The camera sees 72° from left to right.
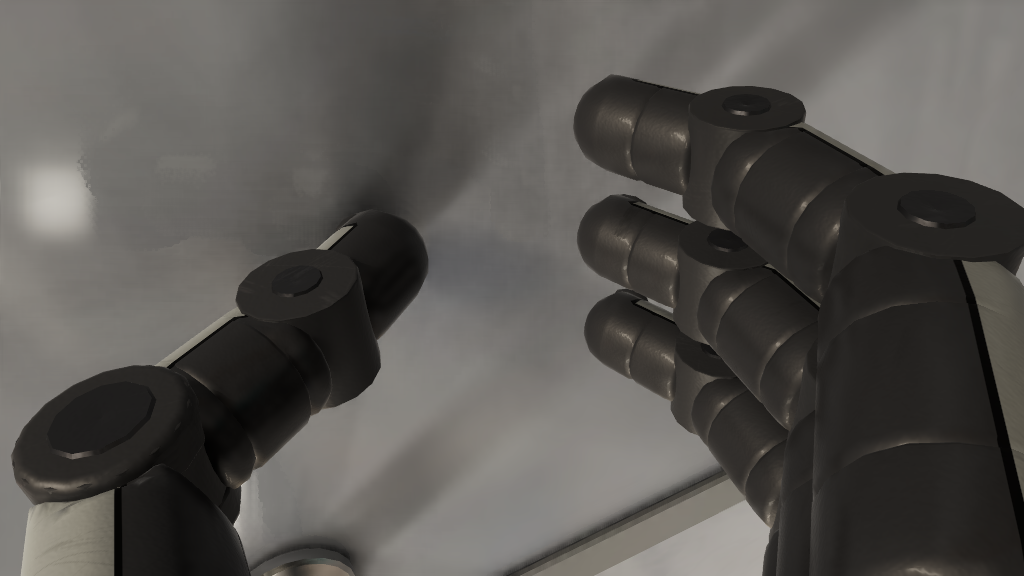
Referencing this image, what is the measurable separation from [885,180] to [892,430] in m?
0.04

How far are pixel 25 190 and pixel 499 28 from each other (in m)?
0.09

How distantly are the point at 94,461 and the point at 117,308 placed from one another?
0.181 feet

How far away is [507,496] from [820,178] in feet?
0.49

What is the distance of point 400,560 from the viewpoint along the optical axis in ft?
0.66

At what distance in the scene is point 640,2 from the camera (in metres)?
0.14

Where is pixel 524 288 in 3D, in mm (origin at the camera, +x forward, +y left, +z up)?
(166, -3, 0)

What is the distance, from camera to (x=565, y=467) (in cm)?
20.9

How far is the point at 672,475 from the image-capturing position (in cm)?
23.4

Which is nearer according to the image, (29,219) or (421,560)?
(29,219)

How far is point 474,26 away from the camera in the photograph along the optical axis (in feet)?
0.42

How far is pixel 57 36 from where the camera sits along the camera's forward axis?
10.5cm

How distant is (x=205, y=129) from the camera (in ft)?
0.39

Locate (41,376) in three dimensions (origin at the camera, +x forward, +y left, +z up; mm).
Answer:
(132, 88, -17)

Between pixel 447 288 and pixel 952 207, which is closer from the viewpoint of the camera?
pixel 952 207

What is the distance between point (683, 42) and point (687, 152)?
0.06 m

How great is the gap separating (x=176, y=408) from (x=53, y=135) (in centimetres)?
5.4

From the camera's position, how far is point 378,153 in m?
0.13

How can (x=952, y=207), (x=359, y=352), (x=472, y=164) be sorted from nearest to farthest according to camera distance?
(x=952, y=207), (x=359, y=352), (x=472, y=164)

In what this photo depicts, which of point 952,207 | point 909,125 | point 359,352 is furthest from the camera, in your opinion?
point 909,125

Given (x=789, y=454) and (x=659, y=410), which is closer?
(x=789, y=454)

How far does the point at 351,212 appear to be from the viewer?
13.9 cm

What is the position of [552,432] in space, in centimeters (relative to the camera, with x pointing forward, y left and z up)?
(19.8, -1.1, -4.1)
